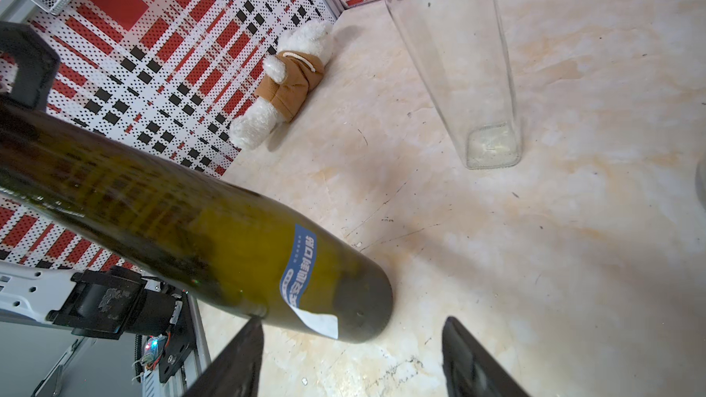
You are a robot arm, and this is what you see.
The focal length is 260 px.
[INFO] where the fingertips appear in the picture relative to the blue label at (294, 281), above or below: below
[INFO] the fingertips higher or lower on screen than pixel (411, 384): higher
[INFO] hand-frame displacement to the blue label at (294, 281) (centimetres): left 3.4, then down 3.6, then forward 5.9
